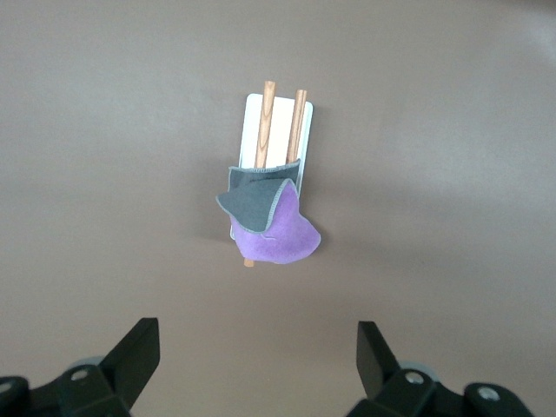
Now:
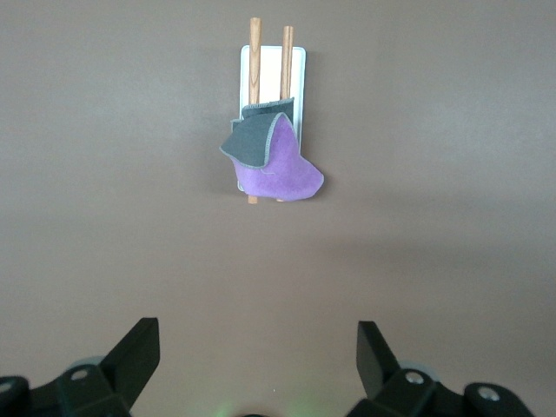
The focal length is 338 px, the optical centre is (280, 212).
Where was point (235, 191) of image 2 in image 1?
[229, 239]
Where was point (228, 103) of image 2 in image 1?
[228, 149]
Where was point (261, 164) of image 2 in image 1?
[262, 230]
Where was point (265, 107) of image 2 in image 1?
[271, 172]
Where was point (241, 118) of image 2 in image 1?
[241, 170]
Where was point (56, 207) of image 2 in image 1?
[30, 238]
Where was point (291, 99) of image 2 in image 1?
[297, 162]
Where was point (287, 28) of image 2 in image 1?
[300, 91]
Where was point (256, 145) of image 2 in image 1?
[259, 211]
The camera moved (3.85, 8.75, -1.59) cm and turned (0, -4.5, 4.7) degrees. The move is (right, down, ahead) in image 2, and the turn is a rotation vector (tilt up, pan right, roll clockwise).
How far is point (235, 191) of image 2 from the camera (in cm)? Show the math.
Same point in image 1: (229, 239)
Lens distortion: small
Without the rotation = (229, 239) rotated by (0, 4.5, -4.7) degrees = (258, 242)
Parallax in y = 242 - 191 = 51 px
Pixels from centre = 242 - 212 = 30 px
Depth = (focal length * move down - pixels from centre * move ahead) / parallax = (338 * 8.75 - 30 * (-1.59)) / 51 = (2957.5 - (-47.7)) / 51 = 3005.2 / 51 = 58.9 cm
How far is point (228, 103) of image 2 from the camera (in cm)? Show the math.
Same point in image 1: (228, 149)
Lens distortion: small
Without the rotation = (228, 149) rotated by (0, 4.5, -4.7) degrees = (250, 153)
Parallax in y = 153 - 103 = 50 px
Pixels from centre = 153 - 212 = -59 px
Depth = (focal length * move down - pixels from centre * move ahead) / parallax = (338 * 8.75 - (-59) * (-1.59)) / 50 = (2957.5 - 93.81) / 50 = 2863.69 / 50 = 57.3 cm
